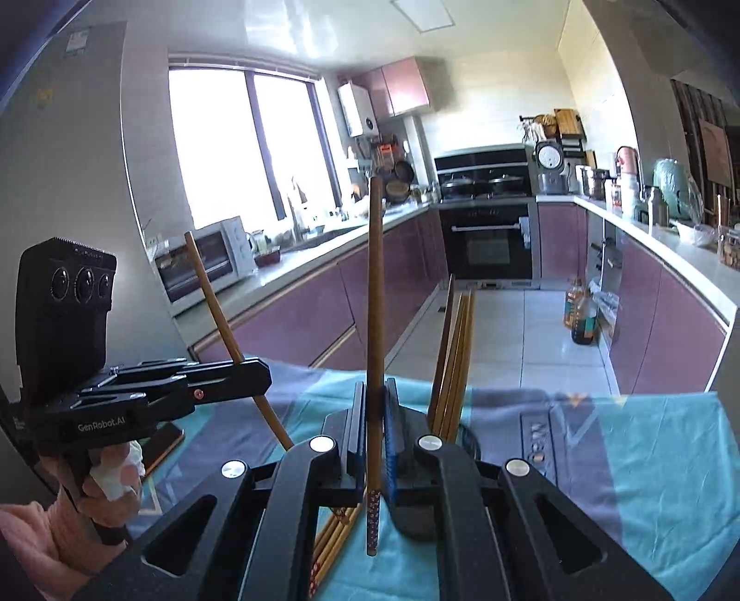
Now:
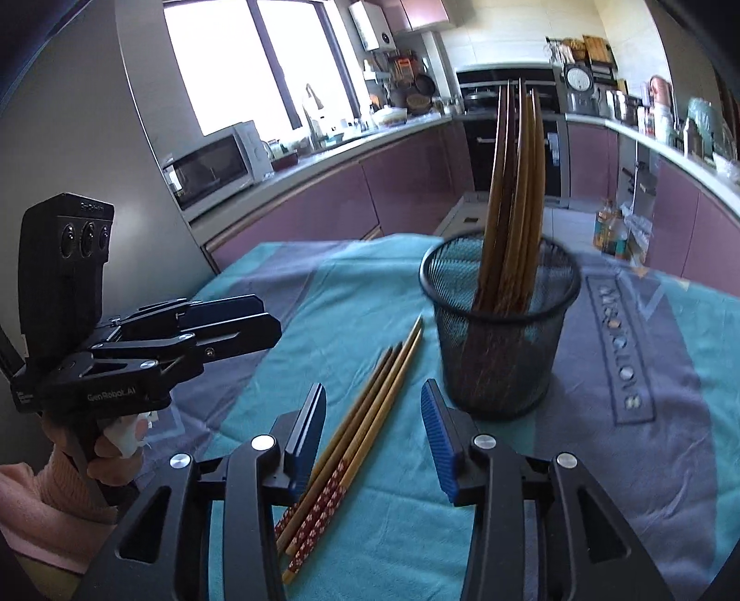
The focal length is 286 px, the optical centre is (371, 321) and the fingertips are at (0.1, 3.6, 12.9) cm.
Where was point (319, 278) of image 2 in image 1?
[297, 410]
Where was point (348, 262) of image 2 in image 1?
[322, 399]
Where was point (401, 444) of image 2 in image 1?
[358, 554]
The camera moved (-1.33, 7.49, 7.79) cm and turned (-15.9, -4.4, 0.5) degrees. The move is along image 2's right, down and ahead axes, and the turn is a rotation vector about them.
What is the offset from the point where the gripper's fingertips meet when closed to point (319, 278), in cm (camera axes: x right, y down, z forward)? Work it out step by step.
In image 1: (297, 410)
Lens distortion: too large to triangulate
Estimated depth ≈ 36.3 cm
Right of the camera ≈ -6.7 cm
Down from the camera ≈ -5.6 cm
From the fingertips = (right, down, depth) - fingertips = (-6.7, -5.6, 36.3) - (0.1, 3.6, 12.9) = (-6.8, -9.2, 23.4) cm
Between the fingers? no
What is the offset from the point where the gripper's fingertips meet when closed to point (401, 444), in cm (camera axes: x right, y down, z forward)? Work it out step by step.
In image 1: (358, 554)
Lens distortion: too large to triangulate
Estimated depth ≈ 18.2 cm
Right of the camera ≈ 2.0 cm
Down from the camera ≈ 8.4 cm
From the fingertips = (right, down, depth) - fingertips = (2.0, 8.4, 18.2) - (0.1, 3.6, 12.9) = (1.9, 4.8, 5.3) cm
Between the fingers? no
